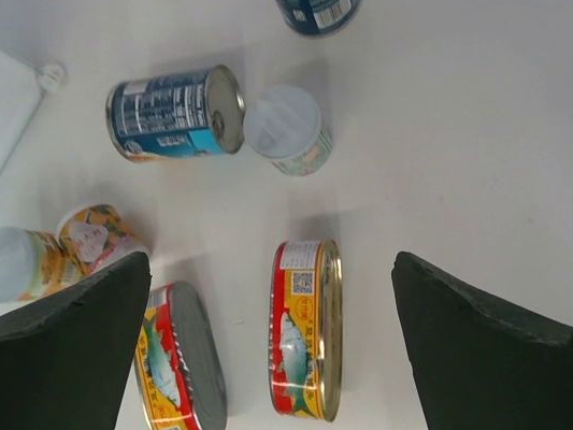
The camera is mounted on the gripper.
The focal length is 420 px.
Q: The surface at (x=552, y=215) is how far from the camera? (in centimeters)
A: 35cm.
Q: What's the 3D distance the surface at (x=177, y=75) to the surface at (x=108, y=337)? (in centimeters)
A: 32cm.
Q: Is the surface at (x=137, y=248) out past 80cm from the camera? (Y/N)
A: N.
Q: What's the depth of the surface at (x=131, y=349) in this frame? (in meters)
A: 0.13m.
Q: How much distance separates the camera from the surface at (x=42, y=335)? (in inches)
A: 3in.
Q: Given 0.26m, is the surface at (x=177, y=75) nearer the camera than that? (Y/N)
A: N.
